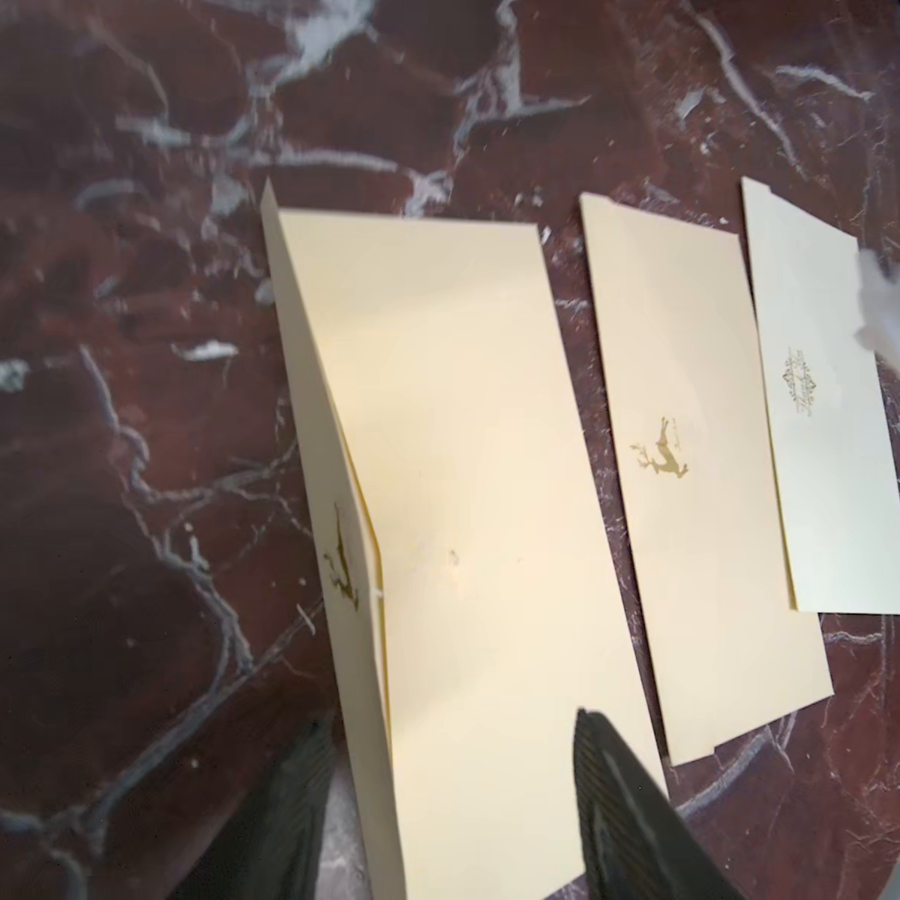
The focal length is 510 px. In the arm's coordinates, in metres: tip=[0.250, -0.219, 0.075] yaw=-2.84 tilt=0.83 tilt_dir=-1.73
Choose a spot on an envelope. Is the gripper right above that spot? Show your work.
Envelope: pixel (434, 407)
Going straight down, the gripper lands at: (377, 692)
Offset right in the image ≈ 0.022 m
Offset up in the image ≈ 0.082 m
Image right, in the arm's axes = (cos(yaw), sin(yaw)) = (cos(-2.84), sin(-2.84)) = (-0.955, -0.297)
Image up, in the arm's axes = (-sin(yaw), cos(yaw)) = (0.297, -0.955)
Move = offset right · image right + offset up · image up = 0.022 · (-0.955, -0.297) + 0.082 · (0.297, -0.955) = (0.003, -0.085) m
Goal = tip + move = (0.250, -0.219) + (0.003, -0.085) = (0.253, -0.304) m
Length of the move = √(0.003² + (-0.085)²) = 0.085 m
Lined up (within 0.02 m)? 0.085 ≥ 0.02, so no
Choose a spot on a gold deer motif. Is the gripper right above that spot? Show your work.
Gold deer motif: pixel (664, 463)
Going straight down, the gripper lands at: (377, 692)
Offset right in the image ≈ 0.130 m
Offset up in the image ≈ 0.073 m
Image right, in the arm's axes = (cos(yaw), sin(yaw)) = (cos(-2.84), sin(-2.84)) = (-0.955, -0.297)
Image up, in the arm's axes = (-sin(yaw), cos(yaw)) = (0.297, -0.955)
Move = offset right · image right + offset up · image up = 0.130 · (-0.955, -0.297) + 0.073 · (0.297, -0.955) = (-0.102, -0.108) m
Goal = tip + move = (0.250, -0.219) + (-0.102, -0.108) = (0.148, -0.327) m
Length of the move = √((-0.102)² + (-0.108)²) = 0.149 m
Lined up (within 0.02 m)? 0.149 ≥ 0.02, so no
